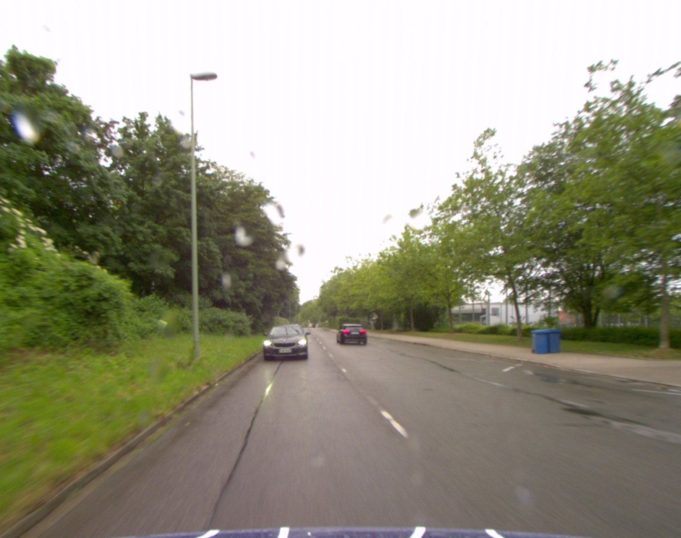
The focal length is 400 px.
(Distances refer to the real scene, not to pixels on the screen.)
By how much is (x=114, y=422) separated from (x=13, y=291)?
8948 mm

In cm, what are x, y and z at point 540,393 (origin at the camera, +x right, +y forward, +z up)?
(440, 940, -282)

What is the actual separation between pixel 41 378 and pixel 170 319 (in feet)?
48.7

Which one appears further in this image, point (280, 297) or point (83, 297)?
point (280, 297)

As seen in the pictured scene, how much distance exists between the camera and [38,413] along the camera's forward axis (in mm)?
5045

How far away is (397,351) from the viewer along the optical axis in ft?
69.1

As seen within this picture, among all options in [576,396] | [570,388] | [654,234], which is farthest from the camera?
[654,234]

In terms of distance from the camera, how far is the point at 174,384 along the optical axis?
27.5 ft

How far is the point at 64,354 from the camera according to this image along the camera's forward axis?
1040 cm

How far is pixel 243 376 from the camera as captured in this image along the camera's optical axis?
1189cm

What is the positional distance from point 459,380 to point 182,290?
21738mm

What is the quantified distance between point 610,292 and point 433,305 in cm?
2836

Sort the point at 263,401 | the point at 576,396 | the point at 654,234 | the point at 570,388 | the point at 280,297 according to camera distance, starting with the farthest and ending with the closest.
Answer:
the point at 280,297 > the point at 654,234 > the point at 570,388 > the point at 576,396 > the point at 263,401

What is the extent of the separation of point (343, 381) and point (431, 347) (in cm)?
1566

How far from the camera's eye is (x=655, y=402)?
29.0 feet

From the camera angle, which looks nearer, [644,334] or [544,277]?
[644,334]

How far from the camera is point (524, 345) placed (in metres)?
23.4

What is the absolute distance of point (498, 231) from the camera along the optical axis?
2423cm

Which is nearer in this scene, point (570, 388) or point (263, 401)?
point (263, 401)

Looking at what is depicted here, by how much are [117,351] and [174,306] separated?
13436mm

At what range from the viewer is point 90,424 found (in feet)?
15.7

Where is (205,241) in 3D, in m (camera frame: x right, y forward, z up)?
(-9.71, 27.77, 1.90)

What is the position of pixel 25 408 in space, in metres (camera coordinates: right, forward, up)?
(-4.99, 5.48, -2.16)
